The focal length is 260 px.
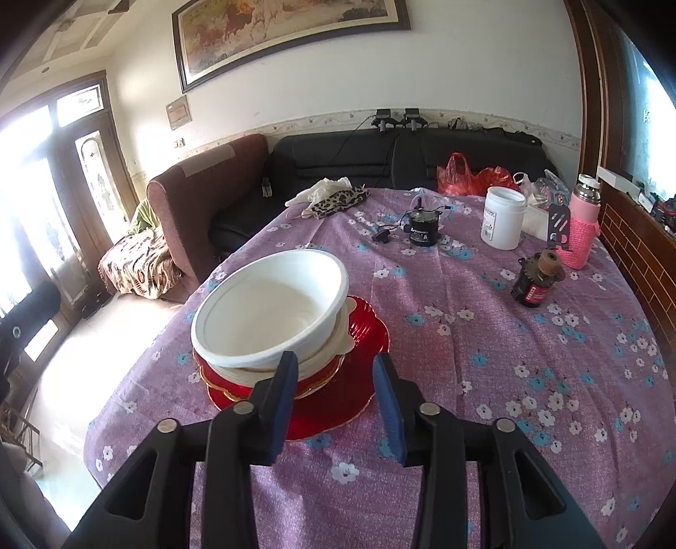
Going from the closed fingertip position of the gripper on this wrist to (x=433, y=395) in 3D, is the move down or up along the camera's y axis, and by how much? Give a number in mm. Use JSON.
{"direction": "down", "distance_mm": 76}

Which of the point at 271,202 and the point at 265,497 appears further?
the point at 271,202

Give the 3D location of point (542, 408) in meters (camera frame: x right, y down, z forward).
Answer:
(0.236, 0.132, 0.200)

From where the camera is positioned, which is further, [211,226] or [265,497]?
[211,226]

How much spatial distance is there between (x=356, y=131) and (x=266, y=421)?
168.1cm

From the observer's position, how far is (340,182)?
0.70m

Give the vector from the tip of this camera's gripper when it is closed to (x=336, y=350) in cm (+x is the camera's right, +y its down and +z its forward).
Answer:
(0.1, 1.2, 8.1)

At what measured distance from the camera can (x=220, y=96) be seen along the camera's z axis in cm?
152.1

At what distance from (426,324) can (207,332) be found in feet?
0.86

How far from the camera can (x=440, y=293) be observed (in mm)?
364

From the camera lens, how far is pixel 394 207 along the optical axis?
0.62 meters

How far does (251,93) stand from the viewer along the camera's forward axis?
1.47 metres

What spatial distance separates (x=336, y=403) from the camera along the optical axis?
8.68 inches

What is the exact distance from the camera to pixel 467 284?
14.46 inches

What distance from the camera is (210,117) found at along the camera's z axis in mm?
1667

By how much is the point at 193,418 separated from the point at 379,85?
72.15 inches

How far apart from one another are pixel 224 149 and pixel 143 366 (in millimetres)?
1512

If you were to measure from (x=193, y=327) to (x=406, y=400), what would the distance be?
0.20 meters

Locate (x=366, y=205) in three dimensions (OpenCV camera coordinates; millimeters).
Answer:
(84, -225, 644)

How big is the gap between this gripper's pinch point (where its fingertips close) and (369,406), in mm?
150

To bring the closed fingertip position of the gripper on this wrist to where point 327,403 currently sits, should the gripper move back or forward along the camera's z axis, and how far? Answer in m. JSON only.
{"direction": "forward", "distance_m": 0.094}

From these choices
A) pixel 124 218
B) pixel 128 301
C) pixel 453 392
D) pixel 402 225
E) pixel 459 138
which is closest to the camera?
pixel 453 392

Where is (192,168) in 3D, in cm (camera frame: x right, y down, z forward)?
(-77.4, -67.3, 114.2)

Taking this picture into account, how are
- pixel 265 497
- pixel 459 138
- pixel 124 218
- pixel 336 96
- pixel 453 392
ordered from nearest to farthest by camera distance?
pixel 265 497
pixel 453 392
pixel 459 138
pixel 336 96
pixel 124 218

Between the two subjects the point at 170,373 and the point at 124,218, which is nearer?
the point at 170,373

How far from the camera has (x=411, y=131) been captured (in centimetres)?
126.1

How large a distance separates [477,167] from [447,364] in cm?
134.6
